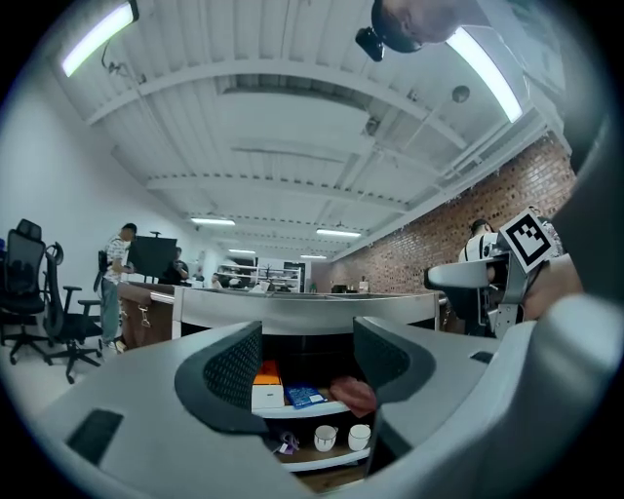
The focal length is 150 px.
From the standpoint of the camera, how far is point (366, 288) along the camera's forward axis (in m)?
4.122

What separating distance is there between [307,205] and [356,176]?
4.308ft

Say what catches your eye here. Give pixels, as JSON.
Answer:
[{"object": "orange-and-white box", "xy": [264, 382]}, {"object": "blue packet", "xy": [303, 396]}]

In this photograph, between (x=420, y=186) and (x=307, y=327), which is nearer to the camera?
(x=307, y=327)

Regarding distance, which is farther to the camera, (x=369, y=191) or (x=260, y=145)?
(x=369, y=191)

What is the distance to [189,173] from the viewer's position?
6.923ft

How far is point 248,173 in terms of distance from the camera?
2.298 m

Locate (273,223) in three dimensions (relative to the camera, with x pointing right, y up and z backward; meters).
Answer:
(-1.062, 0.691, -4.147)

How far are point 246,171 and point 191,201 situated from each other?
6.116 feet

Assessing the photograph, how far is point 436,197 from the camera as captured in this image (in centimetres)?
225.5

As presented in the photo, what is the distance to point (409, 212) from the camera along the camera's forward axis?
2.972m

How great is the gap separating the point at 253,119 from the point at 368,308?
1.732 m

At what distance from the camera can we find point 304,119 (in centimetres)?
113.3

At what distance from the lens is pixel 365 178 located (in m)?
2.354

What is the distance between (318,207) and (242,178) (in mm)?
1742

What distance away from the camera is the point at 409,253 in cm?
291.6

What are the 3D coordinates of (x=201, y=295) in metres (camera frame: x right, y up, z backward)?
(-0.250, -0.111, -0.283)

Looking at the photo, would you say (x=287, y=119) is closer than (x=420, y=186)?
Yes
